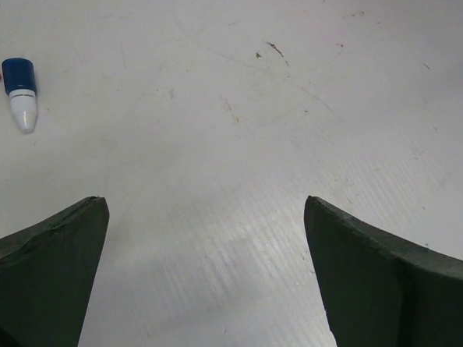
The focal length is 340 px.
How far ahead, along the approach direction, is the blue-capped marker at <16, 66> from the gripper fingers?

In the pointing direction, the distance still to close between the jaws and the blue-capped marker at <16, 66> is 12.0 cm.

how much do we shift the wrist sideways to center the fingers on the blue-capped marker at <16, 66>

The arm's lateral step to align the jaws with the blue-capped marker at <16, 66> is 13.3 cm to the left.

